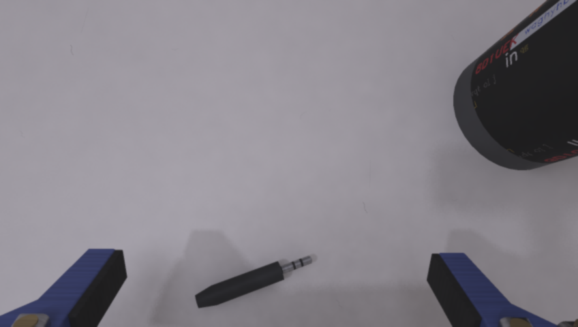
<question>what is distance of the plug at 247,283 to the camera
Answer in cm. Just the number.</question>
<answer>14.8</answer>
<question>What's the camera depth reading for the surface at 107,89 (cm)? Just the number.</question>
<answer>16.8</answer>
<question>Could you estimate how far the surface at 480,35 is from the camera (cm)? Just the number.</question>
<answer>20.8</answer>
